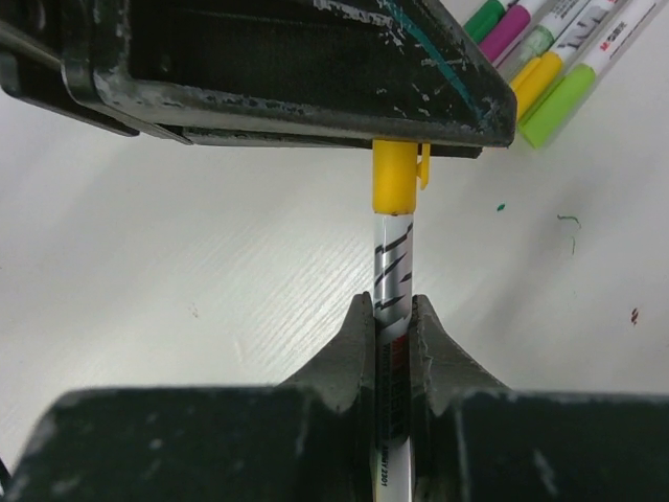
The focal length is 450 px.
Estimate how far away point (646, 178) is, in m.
0.195
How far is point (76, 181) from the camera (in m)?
0.264
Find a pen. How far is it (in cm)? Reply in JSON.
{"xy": [616, 39], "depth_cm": 19.5}
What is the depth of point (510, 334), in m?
0.200
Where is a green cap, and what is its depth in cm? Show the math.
Location: (545, 119)
Endpoints: (526, 138), (593, 71)
Size in pixels = √((593 - 526)² + (138 - 71)²) = 95 px
Real size ≈ 4.1 cm
Distance from the camera = focal length × real size / size in pixels = 450 × 4.1 / 95 = 19.4 cm
